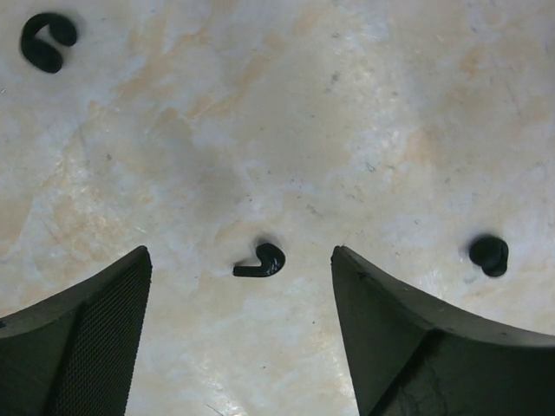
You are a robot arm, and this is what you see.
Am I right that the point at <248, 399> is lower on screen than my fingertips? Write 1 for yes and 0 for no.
1

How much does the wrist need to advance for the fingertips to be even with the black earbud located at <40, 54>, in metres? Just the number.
0.076

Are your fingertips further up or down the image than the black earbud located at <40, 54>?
down

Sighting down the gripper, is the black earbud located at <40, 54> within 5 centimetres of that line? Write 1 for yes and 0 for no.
0

